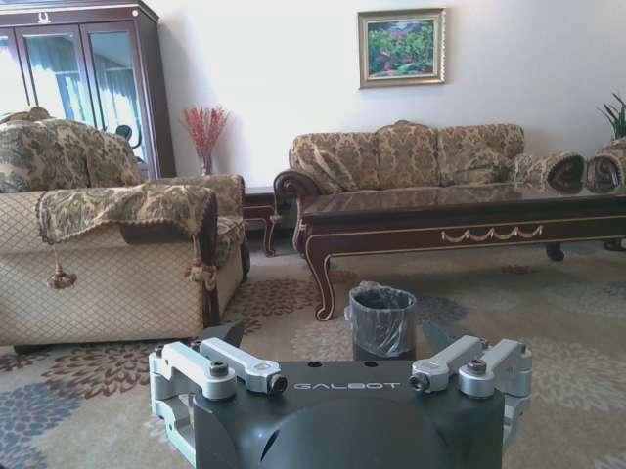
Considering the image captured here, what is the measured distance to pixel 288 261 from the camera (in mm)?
2833

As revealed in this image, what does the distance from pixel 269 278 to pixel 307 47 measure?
221.0cm

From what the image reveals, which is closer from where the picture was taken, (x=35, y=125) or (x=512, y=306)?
(x=35, y=125)

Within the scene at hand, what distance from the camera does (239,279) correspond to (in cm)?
223.0

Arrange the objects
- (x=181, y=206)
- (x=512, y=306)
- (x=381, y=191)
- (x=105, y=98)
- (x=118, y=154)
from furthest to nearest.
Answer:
1. (x=105, y=98)
2. (x=381, y=191)
3. (x=118, y=154)
4. (x=512, y=306)
5. (x=181, y=206)

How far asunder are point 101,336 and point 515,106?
12.277 ft

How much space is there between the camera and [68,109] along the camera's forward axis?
10.641 feet

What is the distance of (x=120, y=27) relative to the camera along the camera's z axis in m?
3.013

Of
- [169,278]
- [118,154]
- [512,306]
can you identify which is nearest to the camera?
[169,278]

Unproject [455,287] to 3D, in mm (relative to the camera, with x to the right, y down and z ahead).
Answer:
(764, 263, 2094)

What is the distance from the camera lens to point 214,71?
3.457 metres

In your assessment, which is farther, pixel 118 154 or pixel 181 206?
pixel 118 154

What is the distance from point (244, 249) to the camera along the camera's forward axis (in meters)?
2.330

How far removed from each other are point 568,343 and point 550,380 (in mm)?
304

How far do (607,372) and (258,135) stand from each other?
310.0cm

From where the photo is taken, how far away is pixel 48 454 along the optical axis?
1013 mm

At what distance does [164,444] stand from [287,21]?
342.8 centimetres

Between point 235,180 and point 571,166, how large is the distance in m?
2.371

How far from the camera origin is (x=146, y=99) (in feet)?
10.259

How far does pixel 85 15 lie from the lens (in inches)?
117.12

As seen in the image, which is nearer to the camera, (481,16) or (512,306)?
(512,306)

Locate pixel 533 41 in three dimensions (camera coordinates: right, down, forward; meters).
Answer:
(1.963, -1.782, 3.432)

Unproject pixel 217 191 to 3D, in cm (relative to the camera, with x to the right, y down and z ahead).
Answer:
(-56.4, -27.5, 223.3)
